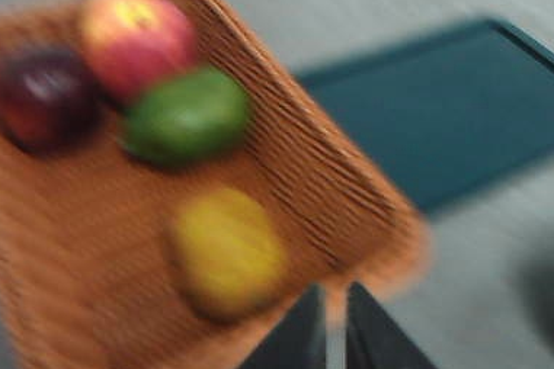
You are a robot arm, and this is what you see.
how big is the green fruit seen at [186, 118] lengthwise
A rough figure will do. 3 in.
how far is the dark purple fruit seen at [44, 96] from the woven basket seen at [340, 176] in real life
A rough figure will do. 7 in.
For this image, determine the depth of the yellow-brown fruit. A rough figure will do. 13 in.
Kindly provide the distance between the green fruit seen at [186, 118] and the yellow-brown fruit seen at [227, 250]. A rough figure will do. 4 in.
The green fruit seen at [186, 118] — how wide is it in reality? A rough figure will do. 2 in.
